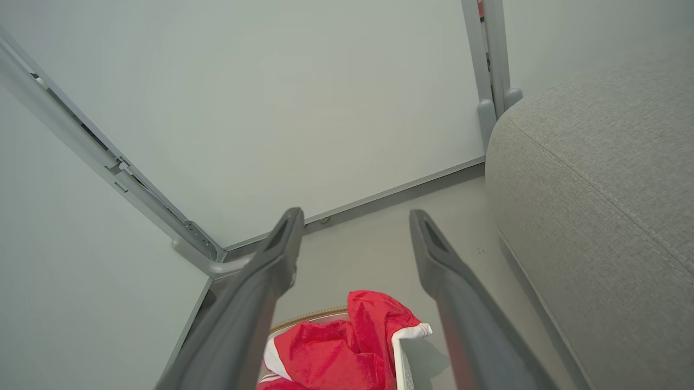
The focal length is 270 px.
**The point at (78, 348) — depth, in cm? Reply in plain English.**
The point at (78, 348) is at a depth of 50.4 cm.

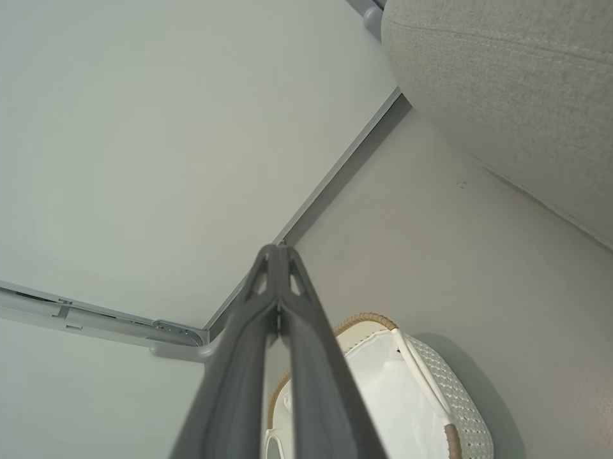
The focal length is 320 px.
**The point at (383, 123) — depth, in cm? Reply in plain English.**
The point at (383, 123) is at a depth of 85.5 cm.

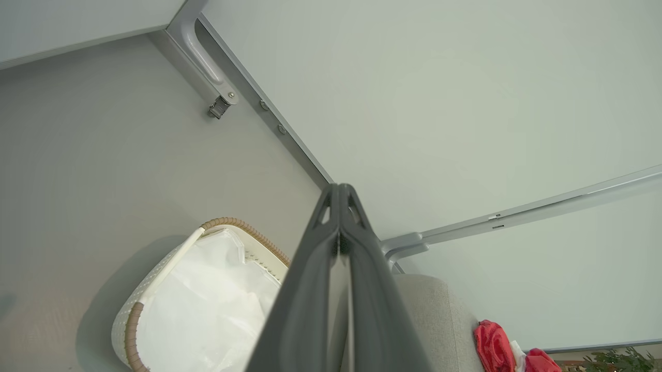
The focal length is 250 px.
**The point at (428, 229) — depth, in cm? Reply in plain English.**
The point at (428, 229) is at a depth of 93.4 cm.

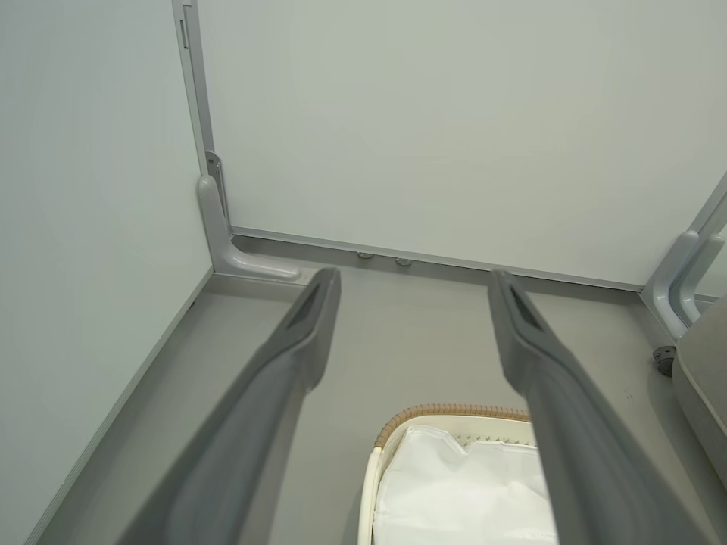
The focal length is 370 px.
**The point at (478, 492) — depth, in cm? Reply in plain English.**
The point at (478, 492) is at a depth of 45.0 cm.

